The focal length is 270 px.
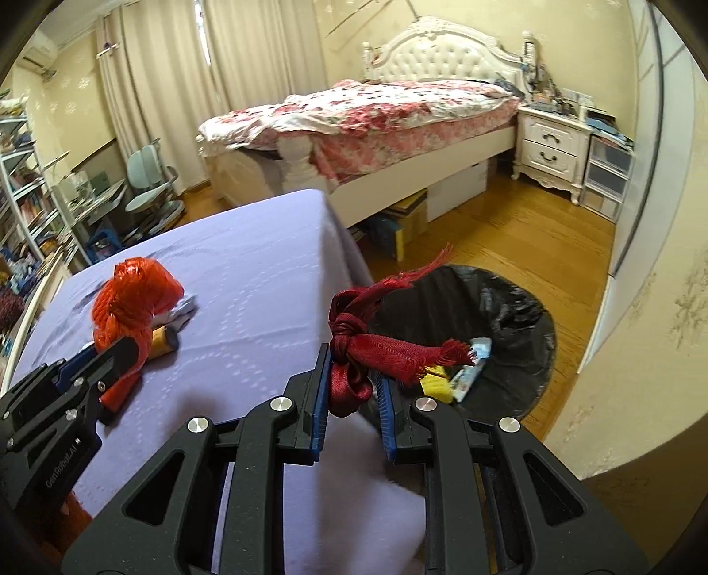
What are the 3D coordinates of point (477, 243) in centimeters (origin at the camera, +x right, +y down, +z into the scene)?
(58.5, -20.5, 120.4)

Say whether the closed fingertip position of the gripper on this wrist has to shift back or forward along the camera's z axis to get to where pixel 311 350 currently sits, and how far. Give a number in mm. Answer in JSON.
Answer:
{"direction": "forward", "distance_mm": 58}

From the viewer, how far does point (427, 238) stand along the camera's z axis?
127.4 centimetres

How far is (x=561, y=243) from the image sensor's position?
3.701ft

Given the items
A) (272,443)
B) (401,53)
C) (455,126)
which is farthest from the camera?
(401,53)

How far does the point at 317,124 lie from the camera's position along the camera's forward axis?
64.4 centimetres

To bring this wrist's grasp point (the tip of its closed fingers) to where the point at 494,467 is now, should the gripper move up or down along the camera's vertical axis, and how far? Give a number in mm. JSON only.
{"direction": "down", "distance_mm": 17}

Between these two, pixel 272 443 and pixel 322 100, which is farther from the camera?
pixel 322 100

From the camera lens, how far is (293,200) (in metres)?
0.371

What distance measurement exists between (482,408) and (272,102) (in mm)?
3375

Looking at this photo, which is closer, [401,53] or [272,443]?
[272,443]

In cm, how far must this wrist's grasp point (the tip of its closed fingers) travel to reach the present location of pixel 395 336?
29.7

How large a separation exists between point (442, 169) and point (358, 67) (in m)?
2.566

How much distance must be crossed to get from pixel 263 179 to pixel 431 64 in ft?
7.064

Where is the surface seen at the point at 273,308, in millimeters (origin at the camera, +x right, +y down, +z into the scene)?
(-69, 19, 223)

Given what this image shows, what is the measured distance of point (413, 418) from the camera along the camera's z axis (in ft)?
0.247

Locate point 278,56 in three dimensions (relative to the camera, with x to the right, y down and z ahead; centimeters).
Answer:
(-88.2, -263.0, 221.5)

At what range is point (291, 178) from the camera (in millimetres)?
731

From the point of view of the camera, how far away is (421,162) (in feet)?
3.433

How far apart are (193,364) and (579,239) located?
1.695m

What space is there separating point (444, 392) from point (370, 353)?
11.80 inches

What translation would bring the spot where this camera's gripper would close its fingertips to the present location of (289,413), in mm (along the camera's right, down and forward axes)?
(-21, 2, -55)

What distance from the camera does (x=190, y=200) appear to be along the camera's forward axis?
2.389m

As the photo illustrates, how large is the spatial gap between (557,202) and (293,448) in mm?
2008

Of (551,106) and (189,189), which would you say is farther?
(189,189)

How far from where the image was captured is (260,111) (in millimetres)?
1474

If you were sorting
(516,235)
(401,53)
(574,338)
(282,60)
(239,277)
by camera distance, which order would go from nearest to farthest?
1. (239,277)
2. (574,338)
3. (516,235)
4. (401,53)
5. (282,60)
